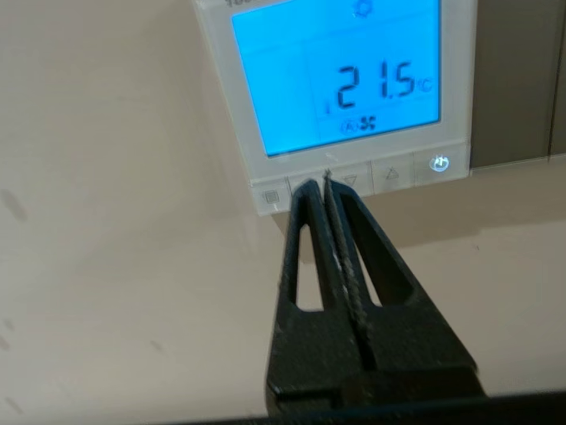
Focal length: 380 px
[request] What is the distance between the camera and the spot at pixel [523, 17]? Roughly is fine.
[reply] 0.13 m
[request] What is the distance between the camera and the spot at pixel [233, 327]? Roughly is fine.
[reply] 0.22 m
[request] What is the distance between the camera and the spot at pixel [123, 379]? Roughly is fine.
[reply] 0.24 m
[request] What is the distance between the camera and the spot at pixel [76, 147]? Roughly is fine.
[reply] 0.16 m
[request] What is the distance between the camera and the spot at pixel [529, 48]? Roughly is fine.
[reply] 0.13 m
